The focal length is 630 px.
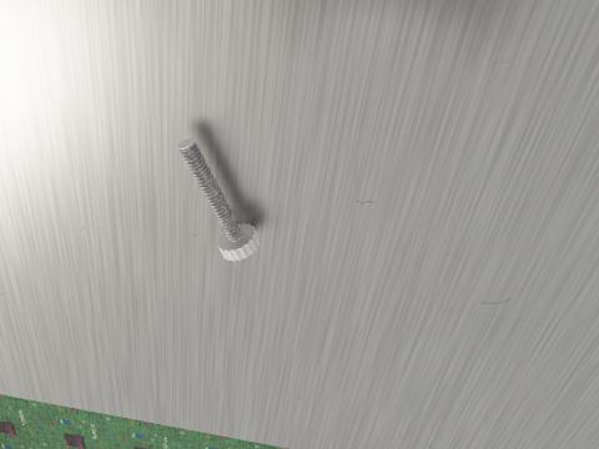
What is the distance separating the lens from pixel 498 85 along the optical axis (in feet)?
0.58

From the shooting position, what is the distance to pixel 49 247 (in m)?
0.24

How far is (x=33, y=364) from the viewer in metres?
0.30

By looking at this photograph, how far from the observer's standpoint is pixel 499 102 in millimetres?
182

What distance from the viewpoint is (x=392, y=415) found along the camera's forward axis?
286 millimetres

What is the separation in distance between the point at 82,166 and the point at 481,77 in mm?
133

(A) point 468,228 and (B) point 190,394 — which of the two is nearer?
(A) point 468,228

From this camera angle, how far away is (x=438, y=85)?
18.1cm

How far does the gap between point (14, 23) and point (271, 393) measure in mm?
186

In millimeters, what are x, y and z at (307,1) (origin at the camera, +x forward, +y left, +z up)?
(170, -2, 60)

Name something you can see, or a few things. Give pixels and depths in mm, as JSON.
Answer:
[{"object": "bolt", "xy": [236, 233], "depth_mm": 214}]

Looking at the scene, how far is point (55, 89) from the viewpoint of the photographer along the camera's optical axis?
0.647 feet

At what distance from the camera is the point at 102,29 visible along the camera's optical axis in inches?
7.17

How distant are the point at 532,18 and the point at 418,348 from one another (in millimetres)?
138

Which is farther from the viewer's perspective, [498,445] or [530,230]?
[498,445]

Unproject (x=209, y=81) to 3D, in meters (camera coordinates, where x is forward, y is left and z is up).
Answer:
(0.189, 0.027, 0.043)

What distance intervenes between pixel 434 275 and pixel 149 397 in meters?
0.16
